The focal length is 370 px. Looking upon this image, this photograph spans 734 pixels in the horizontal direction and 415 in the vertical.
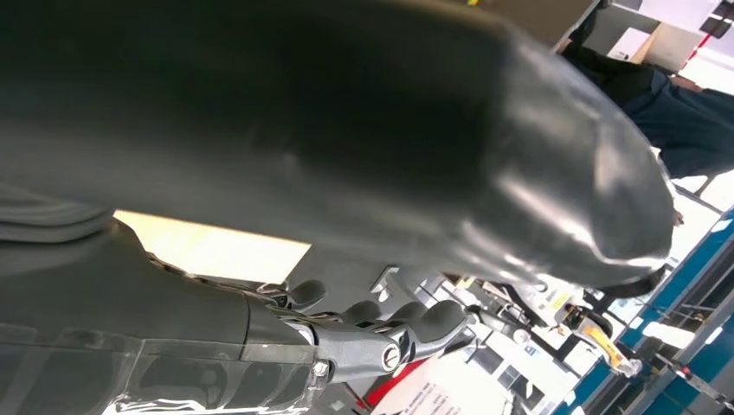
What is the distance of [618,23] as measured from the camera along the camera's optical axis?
2.410 meters

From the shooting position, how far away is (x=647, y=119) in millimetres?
1715

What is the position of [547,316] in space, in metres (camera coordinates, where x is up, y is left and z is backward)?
(-0.554, -0.964, -1.970)

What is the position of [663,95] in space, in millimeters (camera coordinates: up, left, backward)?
(540, -1376, -1705)

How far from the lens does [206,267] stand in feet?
1.773

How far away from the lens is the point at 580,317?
1913 millimetres

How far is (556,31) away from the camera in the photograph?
0.350 m

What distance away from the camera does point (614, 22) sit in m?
2.423

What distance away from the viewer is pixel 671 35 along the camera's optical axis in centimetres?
226.4

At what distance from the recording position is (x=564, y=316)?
2.014 metres

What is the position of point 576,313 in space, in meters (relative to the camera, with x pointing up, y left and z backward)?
(-0.540, -1.120, -1.966)

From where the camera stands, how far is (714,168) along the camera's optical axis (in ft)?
5.117
